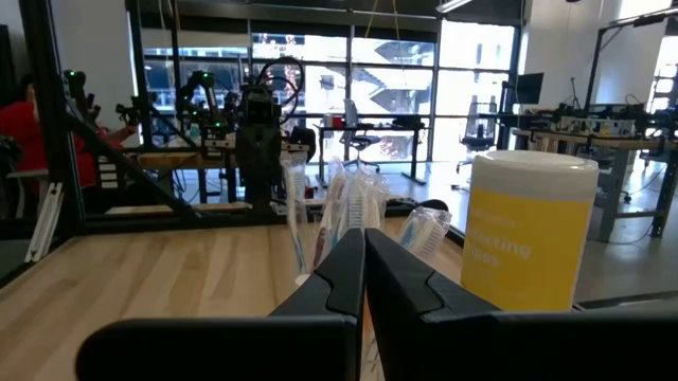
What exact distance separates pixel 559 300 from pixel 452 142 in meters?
4.908

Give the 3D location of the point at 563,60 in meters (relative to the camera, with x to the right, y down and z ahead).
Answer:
(2.903, -1.622, 4.389)

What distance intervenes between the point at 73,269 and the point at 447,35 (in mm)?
5006

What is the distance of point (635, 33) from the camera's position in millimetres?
3673

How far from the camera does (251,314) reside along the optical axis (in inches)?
16.89

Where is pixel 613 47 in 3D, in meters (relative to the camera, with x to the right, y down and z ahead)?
(3.085, -1.560, 3.804)

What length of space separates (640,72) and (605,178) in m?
1.725

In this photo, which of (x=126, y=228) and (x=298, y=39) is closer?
(x=126, y=228)

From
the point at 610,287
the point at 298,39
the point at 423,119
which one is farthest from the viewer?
the point at 423,119

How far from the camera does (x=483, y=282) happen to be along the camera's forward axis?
327mm

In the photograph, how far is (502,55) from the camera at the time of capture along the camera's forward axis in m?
4.802

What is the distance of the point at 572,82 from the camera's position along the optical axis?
432.2 centimetres

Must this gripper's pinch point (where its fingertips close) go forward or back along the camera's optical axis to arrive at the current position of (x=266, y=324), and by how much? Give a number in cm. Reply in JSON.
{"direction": "back", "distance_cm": 7.5}

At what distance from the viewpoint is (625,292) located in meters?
2.052

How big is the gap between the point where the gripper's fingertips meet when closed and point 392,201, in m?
0.752

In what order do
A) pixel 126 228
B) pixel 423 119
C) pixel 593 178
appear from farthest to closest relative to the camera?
1. pixel 423 119
2. pixel 126 228
3. pixel 593 178

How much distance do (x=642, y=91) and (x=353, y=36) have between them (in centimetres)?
328.1

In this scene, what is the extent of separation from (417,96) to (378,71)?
648mm

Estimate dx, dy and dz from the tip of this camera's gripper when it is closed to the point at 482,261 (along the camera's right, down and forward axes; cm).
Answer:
(12.7, 5.3, 21.7)

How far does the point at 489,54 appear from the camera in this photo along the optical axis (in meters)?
4.764

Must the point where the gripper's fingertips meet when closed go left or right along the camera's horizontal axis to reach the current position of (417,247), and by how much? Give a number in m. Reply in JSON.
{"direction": "right", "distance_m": 0.052}

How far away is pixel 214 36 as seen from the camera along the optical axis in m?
3.713

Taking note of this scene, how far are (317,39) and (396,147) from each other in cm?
172.3

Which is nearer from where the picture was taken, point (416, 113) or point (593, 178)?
point (593, 178)

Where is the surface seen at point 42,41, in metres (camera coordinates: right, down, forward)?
(-0.497, -0.245, 0.577)

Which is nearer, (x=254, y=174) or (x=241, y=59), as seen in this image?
(x=254, y=174)

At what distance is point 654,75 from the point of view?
11.737 ft
